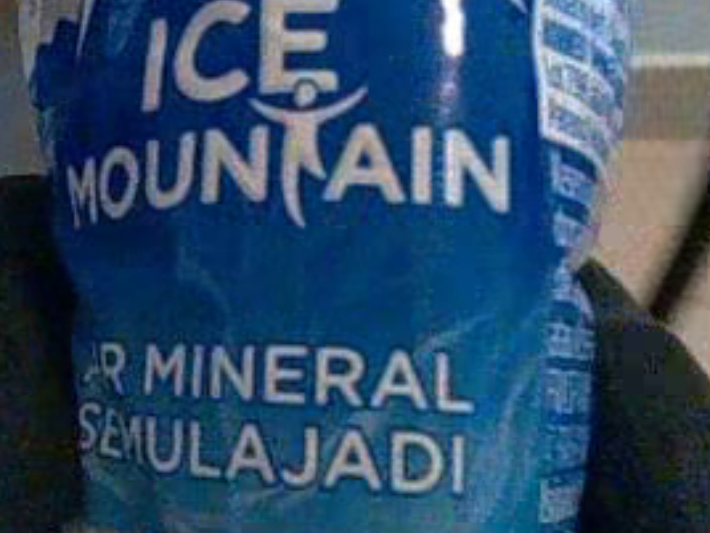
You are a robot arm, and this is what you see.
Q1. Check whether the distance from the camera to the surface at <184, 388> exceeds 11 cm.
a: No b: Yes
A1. a

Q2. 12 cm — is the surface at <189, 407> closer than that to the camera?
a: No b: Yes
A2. b

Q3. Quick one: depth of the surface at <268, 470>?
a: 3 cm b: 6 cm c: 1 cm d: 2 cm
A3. b

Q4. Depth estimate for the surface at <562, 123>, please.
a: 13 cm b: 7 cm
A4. b

